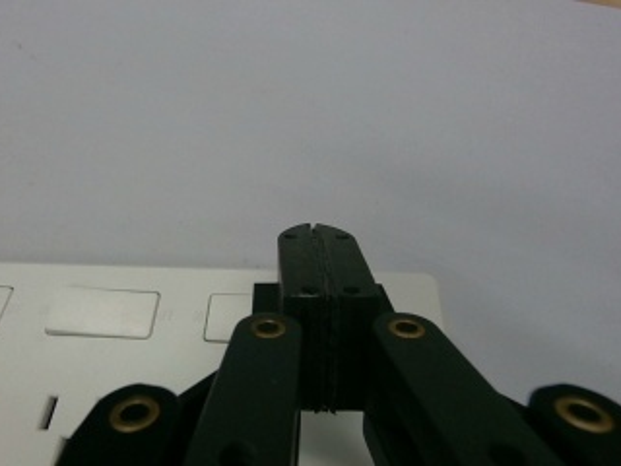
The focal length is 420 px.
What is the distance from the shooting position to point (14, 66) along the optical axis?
0.217m

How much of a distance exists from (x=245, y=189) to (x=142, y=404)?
0.120 meters

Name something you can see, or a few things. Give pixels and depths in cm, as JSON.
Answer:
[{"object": "power strip", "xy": [107, 321], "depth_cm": 11.0}]

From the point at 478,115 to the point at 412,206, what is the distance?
64 mm

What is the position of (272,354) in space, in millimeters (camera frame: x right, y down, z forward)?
(-6, 19, 65)

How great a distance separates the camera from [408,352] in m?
0.066

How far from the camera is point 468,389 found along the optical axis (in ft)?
0.192

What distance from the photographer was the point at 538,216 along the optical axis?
0.537 feet

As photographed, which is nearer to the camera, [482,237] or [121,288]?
[121,288]

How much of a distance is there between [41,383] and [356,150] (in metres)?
0.140

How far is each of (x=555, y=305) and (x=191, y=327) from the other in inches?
4.58

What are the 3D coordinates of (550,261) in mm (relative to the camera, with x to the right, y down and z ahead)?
(83, 10, 153)

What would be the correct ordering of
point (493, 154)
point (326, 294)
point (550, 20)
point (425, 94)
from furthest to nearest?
point (550, 20) → point (425, 94) → point (493, 154) → point (326, 294)

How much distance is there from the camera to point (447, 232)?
15.9 cm

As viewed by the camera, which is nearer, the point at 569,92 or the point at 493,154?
the point at 493,154

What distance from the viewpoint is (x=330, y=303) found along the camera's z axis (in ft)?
0.260

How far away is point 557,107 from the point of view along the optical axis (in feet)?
0.653

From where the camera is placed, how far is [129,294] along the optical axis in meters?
0.115
